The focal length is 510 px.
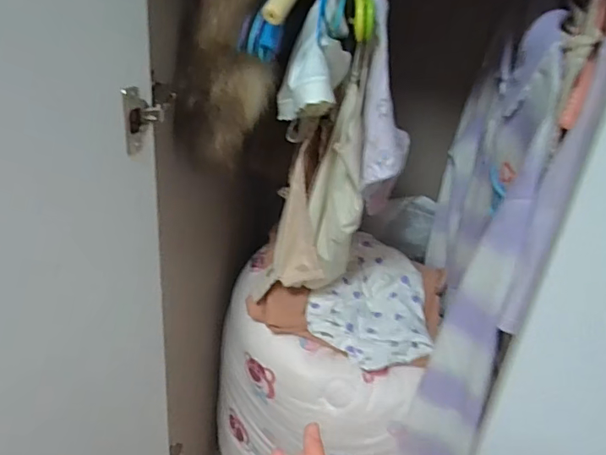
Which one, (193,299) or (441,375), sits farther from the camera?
(193,299)

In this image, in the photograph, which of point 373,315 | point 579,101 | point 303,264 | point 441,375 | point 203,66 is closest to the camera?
point 579,101

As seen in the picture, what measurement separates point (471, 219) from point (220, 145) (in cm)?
42.4

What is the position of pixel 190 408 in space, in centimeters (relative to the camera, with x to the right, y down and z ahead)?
(-22.2, 35.7, 99.8)

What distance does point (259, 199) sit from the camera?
0.98 meters

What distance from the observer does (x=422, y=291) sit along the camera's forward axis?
863mm

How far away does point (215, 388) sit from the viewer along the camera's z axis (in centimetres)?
100.0

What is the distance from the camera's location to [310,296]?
0.83 meters

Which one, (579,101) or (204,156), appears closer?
(579,101)

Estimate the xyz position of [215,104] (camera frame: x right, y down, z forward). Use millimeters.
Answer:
(-101, -143, 588)

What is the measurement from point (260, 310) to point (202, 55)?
15.34 inches

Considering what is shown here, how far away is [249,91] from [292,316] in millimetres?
361

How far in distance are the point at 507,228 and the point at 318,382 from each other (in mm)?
363

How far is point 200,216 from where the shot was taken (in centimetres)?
93.1

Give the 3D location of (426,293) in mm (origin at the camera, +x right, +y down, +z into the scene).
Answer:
(213, 113, 876)

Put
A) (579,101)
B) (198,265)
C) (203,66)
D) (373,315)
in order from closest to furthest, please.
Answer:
(579,101) → (203,66) → (373,315) → (198,265)

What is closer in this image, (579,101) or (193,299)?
(579,101)

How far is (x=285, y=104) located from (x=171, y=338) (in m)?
0.53

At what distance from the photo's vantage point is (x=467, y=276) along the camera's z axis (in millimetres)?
605

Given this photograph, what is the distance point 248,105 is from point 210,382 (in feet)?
1.98

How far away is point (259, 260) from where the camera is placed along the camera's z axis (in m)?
0.89

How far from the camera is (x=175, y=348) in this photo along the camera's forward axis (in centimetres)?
96.4

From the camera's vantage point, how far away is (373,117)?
0.56 meters
